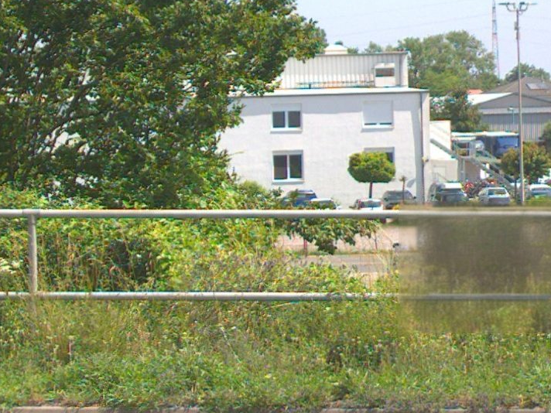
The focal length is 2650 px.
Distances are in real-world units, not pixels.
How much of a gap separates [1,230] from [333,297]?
2.90 m

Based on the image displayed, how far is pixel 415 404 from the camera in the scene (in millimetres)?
16024

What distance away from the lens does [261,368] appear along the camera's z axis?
16489mm

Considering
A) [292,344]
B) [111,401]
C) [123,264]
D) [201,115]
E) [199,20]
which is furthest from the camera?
[201,115]

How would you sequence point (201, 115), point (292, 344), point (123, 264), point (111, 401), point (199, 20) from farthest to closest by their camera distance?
point (201, 115) → point (199, 20) → point (123, 264) → point (292, 344) → point (111, 401)

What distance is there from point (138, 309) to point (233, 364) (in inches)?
124

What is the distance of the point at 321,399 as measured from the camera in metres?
16.1

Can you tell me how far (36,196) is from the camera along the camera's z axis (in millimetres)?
20669

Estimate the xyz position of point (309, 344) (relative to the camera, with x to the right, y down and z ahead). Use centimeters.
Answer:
(25, 99, 1914)

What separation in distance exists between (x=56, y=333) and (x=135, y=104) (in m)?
5.03

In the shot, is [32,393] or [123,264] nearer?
[32,393]

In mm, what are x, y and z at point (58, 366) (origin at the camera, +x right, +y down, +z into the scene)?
(-1352, 988, 16566)

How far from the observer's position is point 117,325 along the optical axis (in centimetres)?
1908

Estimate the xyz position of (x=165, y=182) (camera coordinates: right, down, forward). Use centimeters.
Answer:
(-95, -20, 2289)

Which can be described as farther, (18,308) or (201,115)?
(201,115)

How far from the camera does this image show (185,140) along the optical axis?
22.8 m

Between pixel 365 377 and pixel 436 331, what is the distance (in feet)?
8.73

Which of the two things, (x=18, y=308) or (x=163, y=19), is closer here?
(x=18, y=308)

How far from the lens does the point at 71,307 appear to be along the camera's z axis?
62.7 ft

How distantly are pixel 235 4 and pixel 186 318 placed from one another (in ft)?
12.1

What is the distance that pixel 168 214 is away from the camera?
1921 cm

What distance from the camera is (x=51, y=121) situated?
23606 mm

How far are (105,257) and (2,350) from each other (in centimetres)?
159
